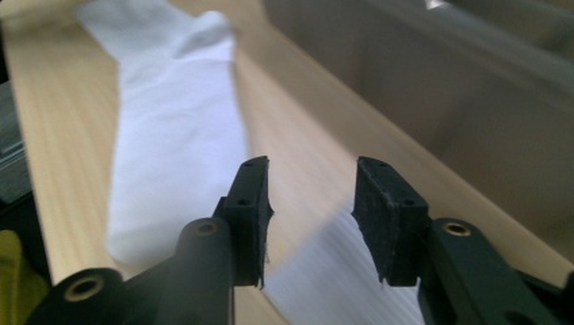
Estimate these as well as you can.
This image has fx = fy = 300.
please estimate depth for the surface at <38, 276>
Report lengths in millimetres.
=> Somewhere near 222 millimetres.
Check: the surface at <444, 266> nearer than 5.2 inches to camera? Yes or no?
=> yes
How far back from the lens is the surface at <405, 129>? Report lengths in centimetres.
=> Somewhere near 16.4 centimetres.
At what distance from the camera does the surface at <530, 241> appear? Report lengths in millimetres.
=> Close to 130 millimetres.
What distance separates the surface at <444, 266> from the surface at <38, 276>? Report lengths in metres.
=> Somewhere around 0.282 metres.
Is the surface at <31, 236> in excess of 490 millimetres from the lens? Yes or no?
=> no
